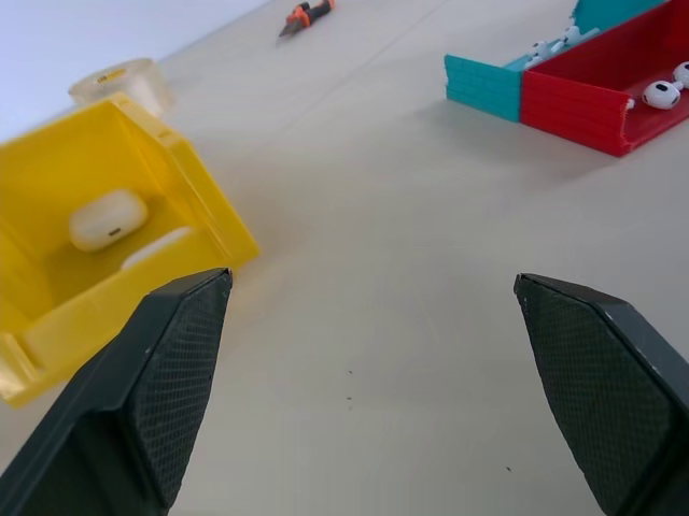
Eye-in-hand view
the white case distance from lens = 287 mm
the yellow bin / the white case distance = 104 mm
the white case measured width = 33 mm
